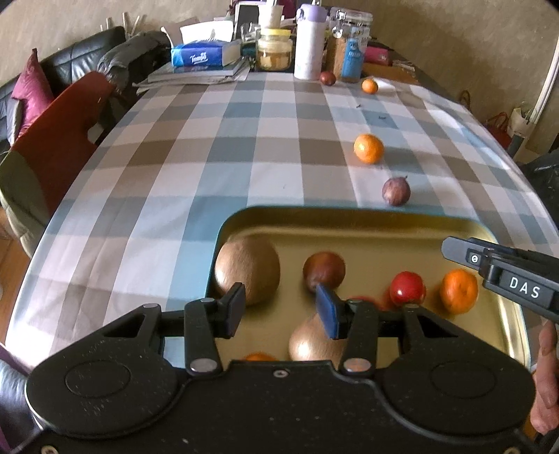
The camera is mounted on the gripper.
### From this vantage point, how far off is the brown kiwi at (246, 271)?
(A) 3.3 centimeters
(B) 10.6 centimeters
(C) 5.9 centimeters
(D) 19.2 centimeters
D

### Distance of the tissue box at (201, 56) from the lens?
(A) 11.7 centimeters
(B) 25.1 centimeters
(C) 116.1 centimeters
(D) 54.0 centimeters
D

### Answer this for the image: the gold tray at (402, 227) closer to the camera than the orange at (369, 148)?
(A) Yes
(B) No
A

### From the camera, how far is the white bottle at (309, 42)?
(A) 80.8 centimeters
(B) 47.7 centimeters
B

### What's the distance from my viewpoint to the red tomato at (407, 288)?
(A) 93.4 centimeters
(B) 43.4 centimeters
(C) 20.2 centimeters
C

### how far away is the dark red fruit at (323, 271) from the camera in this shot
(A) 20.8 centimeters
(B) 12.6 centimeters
A

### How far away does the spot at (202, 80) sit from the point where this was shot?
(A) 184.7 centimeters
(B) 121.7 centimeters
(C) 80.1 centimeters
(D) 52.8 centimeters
D

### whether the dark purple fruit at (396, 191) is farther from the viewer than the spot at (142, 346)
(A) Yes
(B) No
A

